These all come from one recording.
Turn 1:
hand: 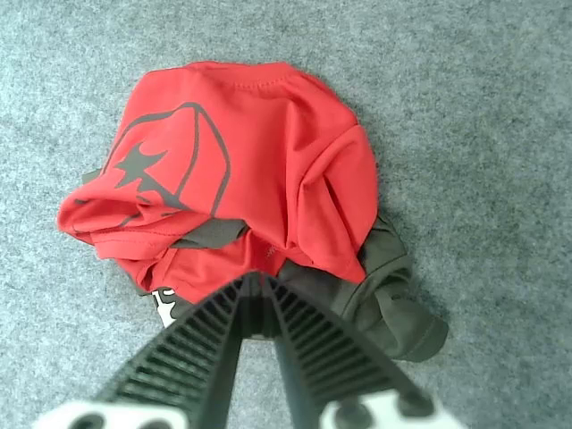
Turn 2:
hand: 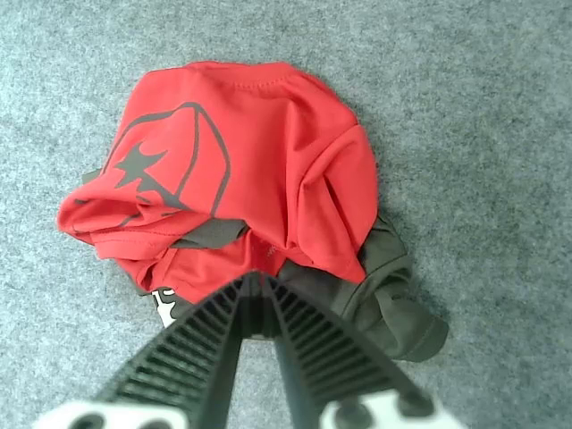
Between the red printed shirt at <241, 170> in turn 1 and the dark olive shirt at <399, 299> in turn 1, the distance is 12.8cm.
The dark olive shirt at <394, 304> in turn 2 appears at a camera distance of 25.4cm.
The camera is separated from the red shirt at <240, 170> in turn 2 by 22.0cm.
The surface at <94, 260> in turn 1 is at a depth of 30.5cm.
